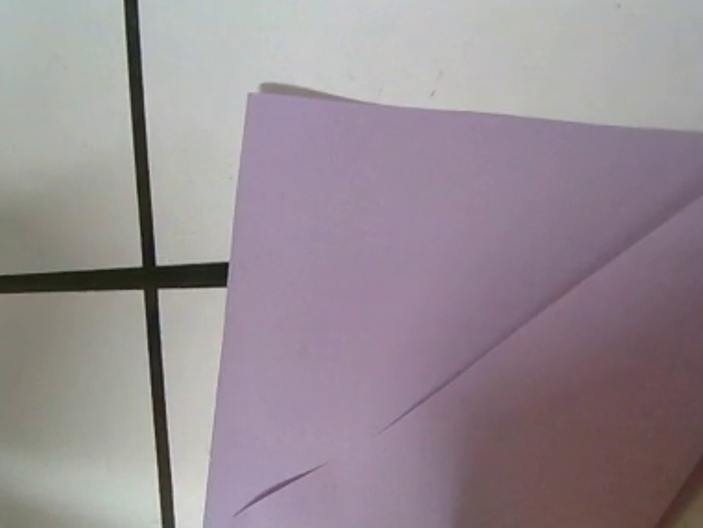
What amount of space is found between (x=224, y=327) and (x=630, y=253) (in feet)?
0.22

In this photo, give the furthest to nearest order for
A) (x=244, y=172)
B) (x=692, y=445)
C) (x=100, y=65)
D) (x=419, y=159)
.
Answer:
(x=100, y=65) → (x=244, y=172) → (x=419, y=159) → (x=692, y=445)

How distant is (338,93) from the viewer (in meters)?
0.10

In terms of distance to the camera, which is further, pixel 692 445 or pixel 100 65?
pixel 100 65

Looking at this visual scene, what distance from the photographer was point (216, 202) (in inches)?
4.71

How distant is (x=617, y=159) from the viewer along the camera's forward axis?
0.252 ft

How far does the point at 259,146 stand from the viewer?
113 millimetres

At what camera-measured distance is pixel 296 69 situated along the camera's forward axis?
108 millimetres

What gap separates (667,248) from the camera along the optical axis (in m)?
0.07

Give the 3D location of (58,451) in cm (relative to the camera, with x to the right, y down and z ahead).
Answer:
(-6.1, 3.9, 15.5)

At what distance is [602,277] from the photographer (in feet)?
0.26

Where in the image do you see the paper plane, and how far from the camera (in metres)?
(488, 333), 0.087 metres

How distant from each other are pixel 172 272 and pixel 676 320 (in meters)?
0.08

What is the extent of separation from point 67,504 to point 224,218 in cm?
7.8

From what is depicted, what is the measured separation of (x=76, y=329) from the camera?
0.487ft

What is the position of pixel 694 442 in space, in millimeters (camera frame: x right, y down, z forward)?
(36, 18, 71)

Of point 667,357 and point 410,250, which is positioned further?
point 410,250

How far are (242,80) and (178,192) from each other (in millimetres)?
23
